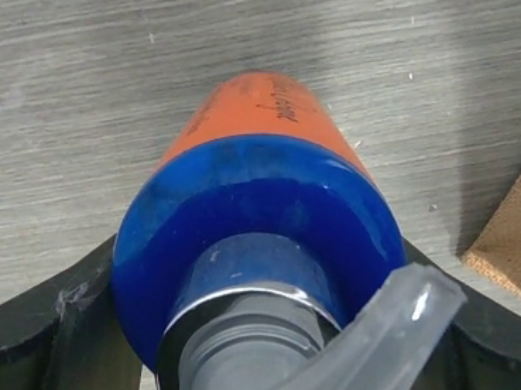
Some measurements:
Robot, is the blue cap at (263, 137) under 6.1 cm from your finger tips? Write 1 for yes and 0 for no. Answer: 1
